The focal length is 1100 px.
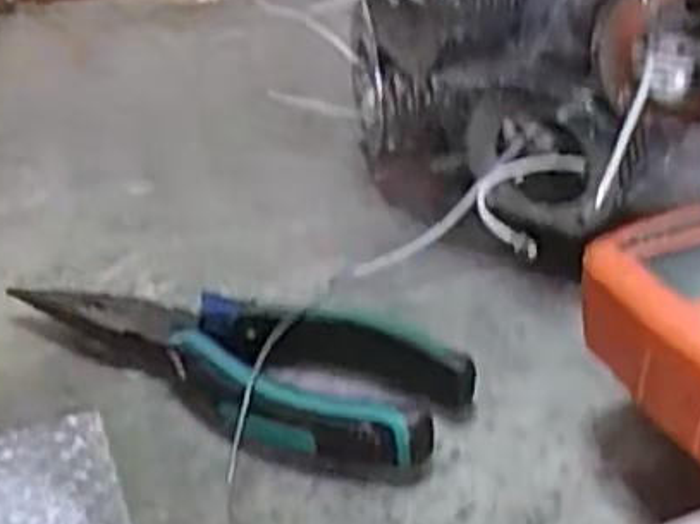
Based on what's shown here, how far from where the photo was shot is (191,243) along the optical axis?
41.3 centimetres

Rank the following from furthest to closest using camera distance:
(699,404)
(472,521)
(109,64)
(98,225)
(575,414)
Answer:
(109,64)
(98,225)
(575,414)
(472,521)
(699,404)

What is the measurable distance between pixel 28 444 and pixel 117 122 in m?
0.233

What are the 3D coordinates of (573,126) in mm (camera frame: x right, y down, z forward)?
(78, -47, 382)

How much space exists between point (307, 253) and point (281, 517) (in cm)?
13.0

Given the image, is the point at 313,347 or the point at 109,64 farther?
the point at 109,64

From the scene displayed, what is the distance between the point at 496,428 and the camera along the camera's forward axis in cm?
32.1

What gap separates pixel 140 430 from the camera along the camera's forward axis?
33.4cm

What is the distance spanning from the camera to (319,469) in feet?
1.028

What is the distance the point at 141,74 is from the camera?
551 millimetres

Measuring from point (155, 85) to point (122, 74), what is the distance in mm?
28

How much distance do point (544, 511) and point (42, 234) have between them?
23.6 cm

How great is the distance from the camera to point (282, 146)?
47.5cm

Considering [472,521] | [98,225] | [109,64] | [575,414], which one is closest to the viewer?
[472,521]

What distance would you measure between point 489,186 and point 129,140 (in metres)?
0.191

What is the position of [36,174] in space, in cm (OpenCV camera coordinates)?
(-12.9, -3.6, 47.4)

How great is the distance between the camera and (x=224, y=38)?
56.1 cm

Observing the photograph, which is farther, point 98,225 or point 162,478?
point 98,225

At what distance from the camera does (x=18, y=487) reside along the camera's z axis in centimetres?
28.9

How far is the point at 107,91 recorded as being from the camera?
21.24 inches

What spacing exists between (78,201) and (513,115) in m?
0.178

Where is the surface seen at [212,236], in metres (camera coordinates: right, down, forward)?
(-0.050, -0.009, 0.414)

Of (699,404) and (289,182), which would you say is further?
(289,182)
